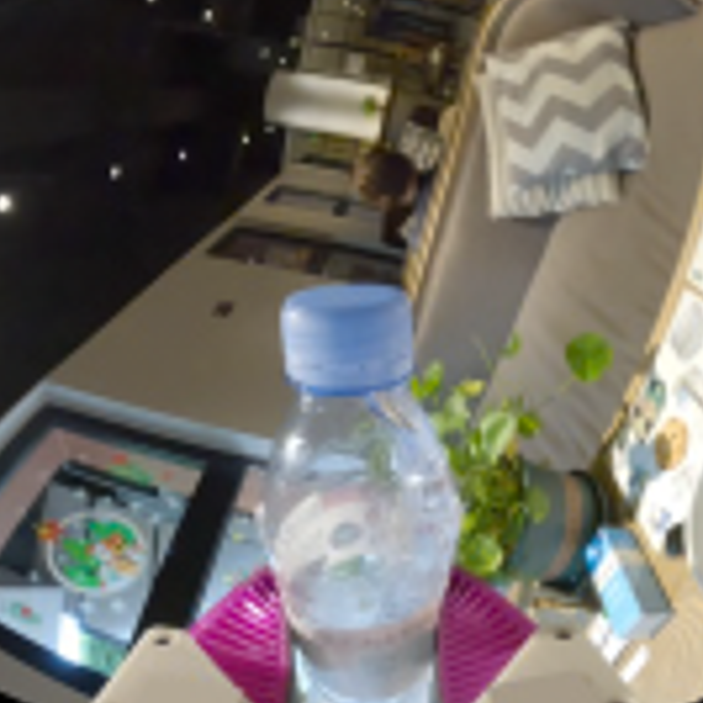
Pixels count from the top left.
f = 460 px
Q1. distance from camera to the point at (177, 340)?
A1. The camera is 8.0ft from the point at (177, 340).

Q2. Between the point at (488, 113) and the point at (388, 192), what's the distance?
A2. Close to 1.6ft.

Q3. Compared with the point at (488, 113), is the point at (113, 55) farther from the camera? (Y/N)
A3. Y

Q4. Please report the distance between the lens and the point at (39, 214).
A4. 6.8ft from the camera.

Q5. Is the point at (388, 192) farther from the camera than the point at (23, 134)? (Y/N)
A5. N

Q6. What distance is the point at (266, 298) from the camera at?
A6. Around 10.3ft.

